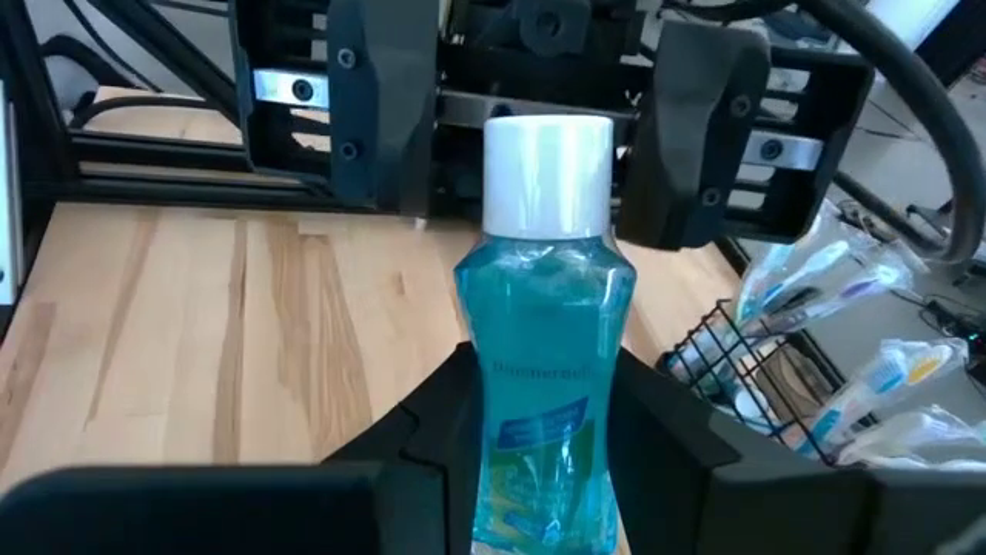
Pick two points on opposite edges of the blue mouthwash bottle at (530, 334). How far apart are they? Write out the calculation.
Actual span ~ 2.9 cm
Endpoints: (469, 334), (623, 334)
Span in pixels = 623 - 469 = 154 px
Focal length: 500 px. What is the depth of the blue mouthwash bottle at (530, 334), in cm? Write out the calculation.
Depth = focal length * actual span / span in pixels = 500 * 2.9 / 154 = 9.4 cm
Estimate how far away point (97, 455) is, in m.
0.302
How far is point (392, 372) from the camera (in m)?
0.403
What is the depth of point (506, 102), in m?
0.145
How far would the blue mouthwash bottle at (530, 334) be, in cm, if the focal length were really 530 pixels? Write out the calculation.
Depth = focal length * actual span / span in pixels = 530 * 2.9 / 154 = 10.0 cm
